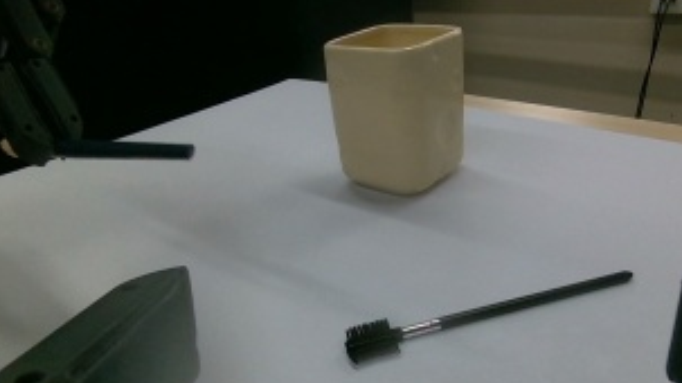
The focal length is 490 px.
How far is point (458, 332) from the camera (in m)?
0.251
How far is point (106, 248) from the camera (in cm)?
35.8
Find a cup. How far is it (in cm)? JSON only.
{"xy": [397, 88], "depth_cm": 32.6}
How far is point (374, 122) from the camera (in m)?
0.350
